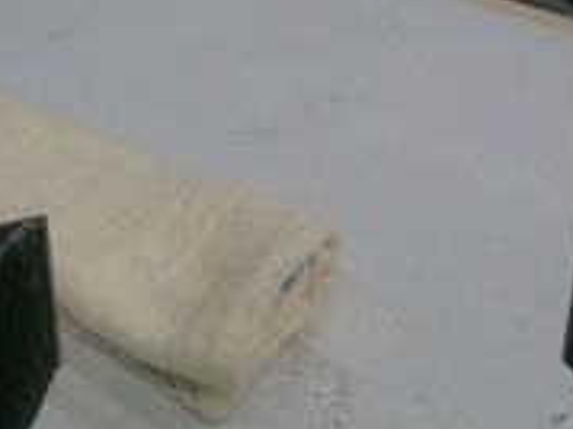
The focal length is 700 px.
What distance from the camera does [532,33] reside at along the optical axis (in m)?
0.391

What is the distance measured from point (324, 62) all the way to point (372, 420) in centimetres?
19.8

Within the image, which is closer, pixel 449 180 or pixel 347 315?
pixel 347 315

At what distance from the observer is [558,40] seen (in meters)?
0.388

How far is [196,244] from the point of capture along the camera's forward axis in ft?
0.670

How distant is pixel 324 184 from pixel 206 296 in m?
0.094

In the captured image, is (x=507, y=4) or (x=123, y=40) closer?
(x=123, y=40)

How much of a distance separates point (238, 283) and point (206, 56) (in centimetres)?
17.2

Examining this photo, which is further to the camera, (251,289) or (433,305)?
(433,305)

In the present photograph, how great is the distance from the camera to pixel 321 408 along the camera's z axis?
192 mm

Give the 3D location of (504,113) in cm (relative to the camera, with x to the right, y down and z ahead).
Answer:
(9.8, -4.5, 32.3)

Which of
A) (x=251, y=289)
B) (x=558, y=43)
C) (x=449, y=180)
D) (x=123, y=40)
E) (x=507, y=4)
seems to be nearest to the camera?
(x=251, y=289)

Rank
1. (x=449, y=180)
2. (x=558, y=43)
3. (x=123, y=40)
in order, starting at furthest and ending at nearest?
1. (x=558, y=43)
2. (x=123, y=40)
3. (x=449, y=180)

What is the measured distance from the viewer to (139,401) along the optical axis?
0.608 feet

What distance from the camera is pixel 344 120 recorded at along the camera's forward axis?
0.996ft

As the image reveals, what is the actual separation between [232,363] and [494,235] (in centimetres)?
12.6

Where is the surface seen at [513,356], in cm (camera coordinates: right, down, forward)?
(6.9, 4.3, 21.5)

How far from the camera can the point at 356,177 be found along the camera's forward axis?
274 mm

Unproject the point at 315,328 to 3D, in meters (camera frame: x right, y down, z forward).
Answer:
(0.009, 0.035, 0.213)

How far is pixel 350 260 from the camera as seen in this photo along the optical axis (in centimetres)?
23.9

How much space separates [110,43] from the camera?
332 millimetres

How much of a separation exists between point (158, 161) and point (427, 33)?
20.2cm

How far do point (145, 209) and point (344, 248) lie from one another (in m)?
0.071
